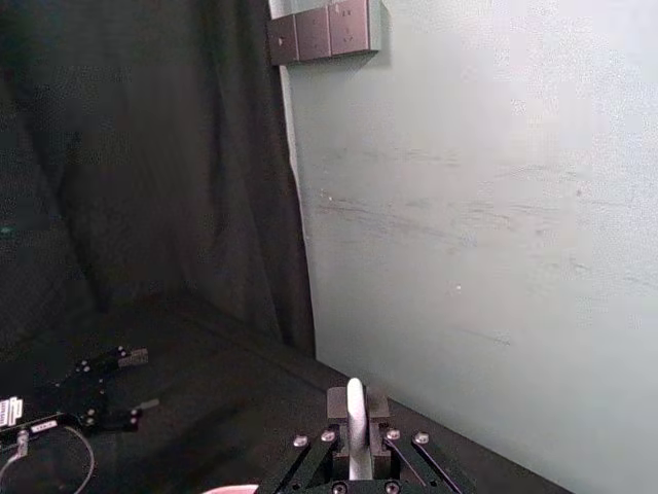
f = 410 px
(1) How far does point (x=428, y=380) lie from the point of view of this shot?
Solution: roughly 36.4 inches
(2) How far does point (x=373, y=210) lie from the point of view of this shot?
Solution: roughly 34.4 inches
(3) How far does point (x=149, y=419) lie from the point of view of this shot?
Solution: roughly 22.5 inches
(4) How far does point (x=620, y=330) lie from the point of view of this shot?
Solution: roughly 24.5 inches
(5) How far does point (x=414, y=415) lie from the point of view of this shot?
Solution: roughly 21.1 inches
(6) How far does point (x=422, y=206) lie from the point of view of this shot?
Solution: roughly 31.1 inches
